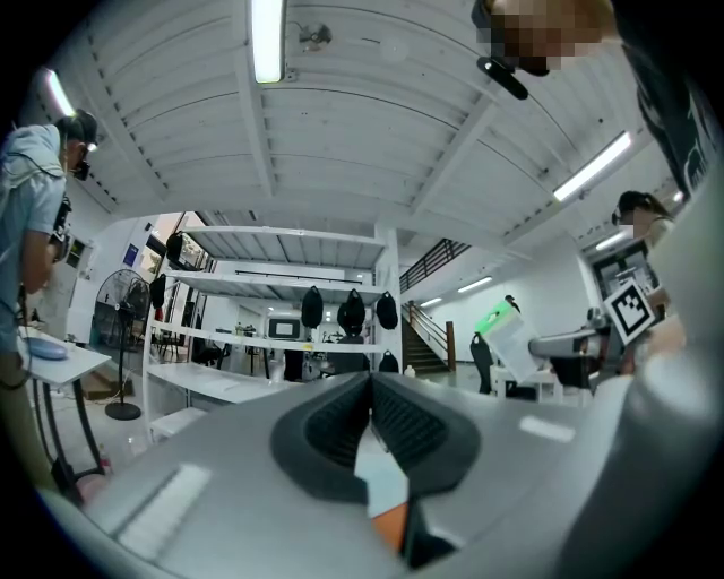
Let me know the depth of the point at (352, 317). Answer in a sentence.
I'd estimate 3.6 feet.
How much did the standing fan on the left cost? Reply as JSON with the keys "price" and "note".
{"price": null, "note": "The photo can't show what the fan cost."}
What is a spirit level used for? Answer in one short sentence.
A spirit level is used to check whether a surface is perfectly horizontal or vertical.
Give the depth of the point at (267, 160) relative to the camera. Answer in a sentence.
It's 4.8 feet away.
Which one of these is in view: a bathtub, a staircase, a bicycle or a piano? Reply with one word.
Staircase
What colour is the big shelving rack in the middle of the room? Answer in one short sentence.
The shelving rack is white.
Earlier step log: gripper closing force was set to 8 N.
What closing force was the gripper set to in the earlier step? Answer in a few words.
It was 8 N.
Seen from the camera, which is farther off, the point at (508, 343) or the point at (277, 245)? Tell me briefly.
The point at (277, 245), I'd say.
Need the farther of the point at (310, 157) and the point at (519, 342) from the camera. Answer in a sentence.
I'd go with the point at (310, 157).
